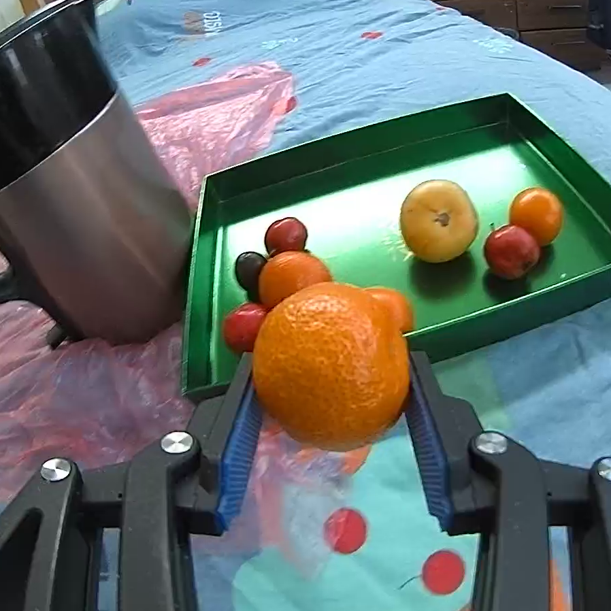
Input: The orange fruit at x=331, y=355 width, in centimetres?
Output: approx. 3.8 cm
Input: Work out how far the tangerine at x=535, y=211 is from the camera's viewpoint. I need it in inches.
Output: approx. 9.6 in
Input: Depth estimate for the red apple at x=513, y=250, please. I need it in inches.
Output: approx. 9.2 in
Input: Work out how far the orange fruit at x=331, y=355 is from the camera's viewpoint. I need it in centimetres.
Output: approx. 9.3 cm
